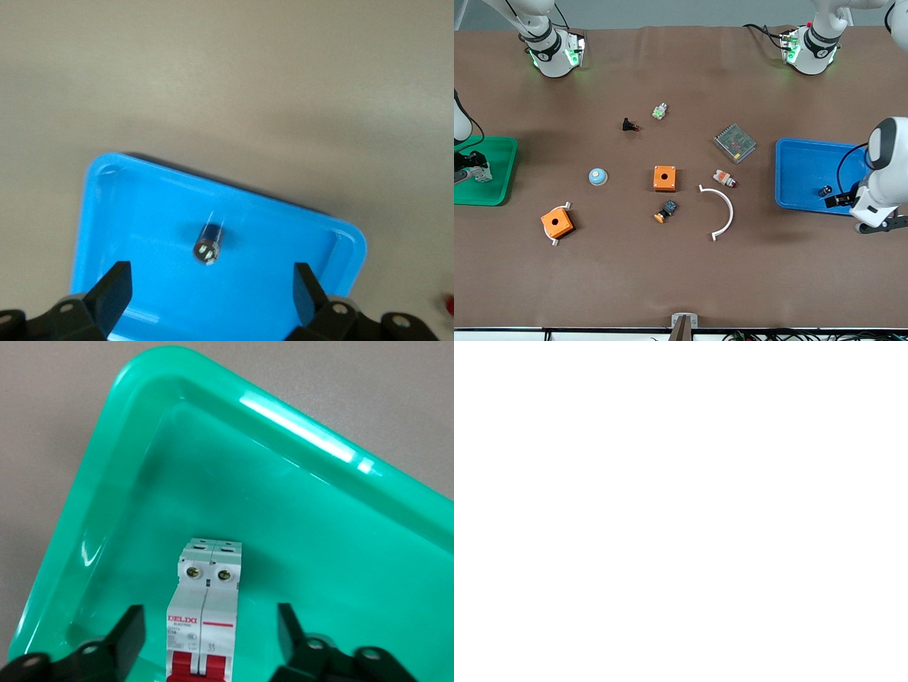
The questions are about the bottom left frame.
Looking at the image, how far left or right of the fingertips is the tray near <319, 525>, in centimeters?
7.3 to the right
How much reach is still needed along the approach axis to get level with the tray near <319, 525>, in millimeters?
28
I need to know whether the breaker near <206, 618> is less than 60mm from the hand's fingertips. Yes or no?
Yes.
